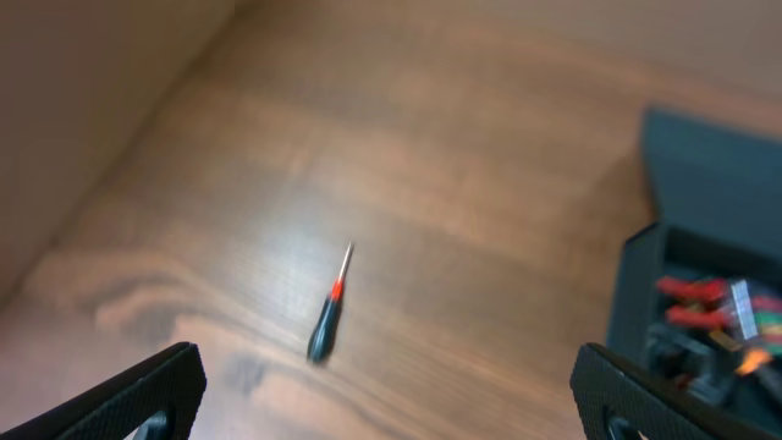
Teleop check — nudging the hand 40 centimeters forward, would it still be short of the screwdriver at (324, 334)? nope
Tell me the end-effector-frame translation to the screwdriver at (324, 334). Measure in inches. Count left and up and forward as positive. (2.9, -9.4, 10.7)
